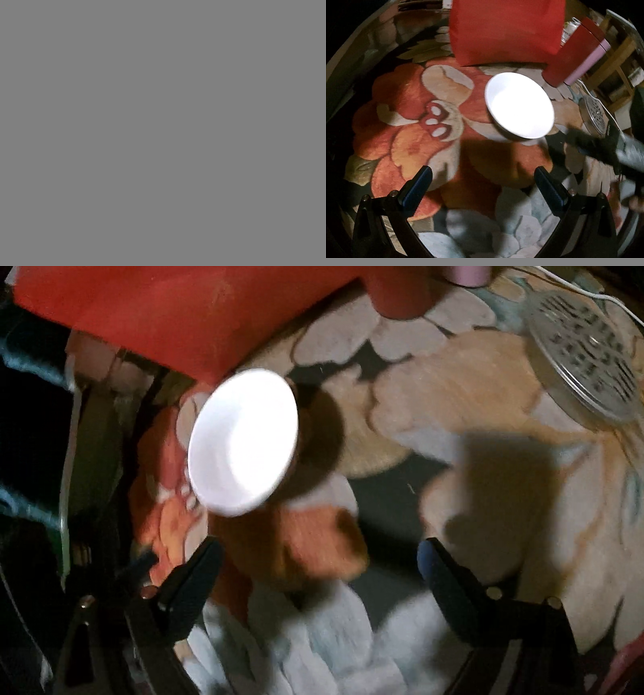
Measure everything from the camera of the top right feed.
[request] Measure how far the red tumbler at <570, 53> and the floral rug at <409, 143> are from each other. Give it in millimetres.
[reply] 357 mm
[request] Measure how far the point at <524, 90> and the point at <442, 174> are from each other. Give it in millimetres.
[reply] 180 mm
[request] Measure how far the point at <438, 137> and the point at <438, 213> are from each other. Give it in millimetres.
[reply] 111 mm
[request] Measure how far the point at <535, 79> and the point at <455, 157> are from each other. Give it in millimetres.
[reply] 257 mm
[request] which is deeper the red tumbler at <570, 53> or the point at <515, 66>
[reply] the point at <515, 66>
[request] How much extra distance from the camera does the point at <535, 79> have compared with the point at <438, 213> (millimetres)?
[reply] 134 mm
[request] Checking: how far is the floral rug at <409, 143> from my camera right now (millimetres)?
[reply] 156 mm
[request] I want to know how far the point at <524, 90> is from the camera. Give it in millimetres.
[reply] 188 mm
